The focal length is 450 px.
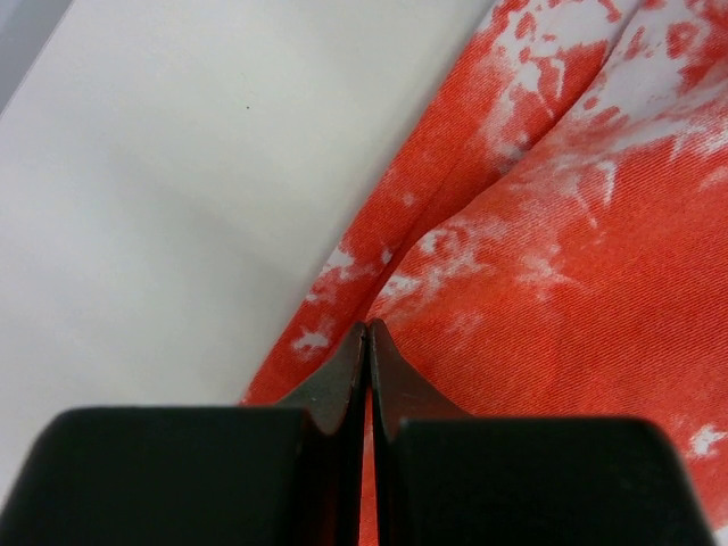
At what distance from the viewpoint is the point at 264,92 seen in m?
0.175

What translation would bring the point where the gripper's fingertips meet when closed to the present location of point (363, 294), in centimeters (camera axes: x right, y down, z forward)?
(-0.1, -1.1, 2.5)

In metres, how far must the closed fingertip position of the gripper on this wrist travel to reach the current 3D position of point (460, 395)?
0.038

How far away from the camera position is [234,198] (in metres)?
0.180

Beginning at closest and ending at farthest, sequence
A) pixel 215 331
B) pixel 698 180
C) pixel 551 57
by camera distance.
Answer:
pixel 698 180, pixel 551 57, pixel 215 331

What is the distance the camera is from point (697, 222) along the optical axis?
138 millimetres

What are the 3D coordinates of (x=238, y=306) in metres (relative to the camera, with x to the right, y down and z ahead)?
(-0.054, 0.013, 0.183)

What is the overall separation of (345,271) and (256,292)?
0.039 m

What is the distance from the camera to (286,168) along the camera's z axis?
0.578 feet

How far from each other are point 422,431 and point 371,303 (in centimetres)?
13.6

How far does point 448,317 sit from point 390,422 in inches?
3.19

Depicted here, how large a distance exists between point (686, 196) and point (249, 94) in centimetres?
15.8

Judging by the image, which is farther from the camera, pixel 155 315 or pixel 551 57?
pixel 155 315

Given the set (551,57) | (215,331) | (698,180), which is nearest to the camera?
(698,180)

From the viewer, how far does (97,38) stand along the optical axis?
0.181 m

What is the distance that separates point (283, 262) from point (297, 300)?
1.6cm

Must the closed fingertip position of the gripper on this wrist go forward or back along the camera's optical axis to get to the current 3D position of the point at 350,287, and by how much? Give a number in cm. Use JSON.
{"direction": "forward", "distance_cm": 2.5}

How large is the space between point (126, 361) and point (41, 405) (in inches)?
1.90

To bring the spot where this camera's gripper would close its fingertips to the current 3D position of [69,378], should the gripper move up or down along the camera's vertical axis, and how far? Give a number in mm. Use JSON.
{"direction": "down", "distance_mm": 27}

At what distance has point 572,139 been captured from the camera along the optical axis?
152mm

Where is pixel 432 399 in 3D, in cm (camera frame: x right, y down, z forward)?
(1.2, 2.3, 8.3)

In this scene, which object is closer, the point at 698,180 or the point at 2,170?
the point at 698,180

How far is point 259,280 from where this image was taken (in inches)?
7.14

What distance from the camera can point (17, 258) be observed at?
0.635 feet

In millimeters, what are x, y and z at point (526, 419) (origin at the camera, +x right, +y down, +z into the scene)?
(12, 11, 34)

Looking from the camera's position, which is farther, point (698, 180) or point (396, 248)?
point (396, 248)

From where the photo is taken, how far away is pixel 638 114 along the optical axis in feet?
0.479
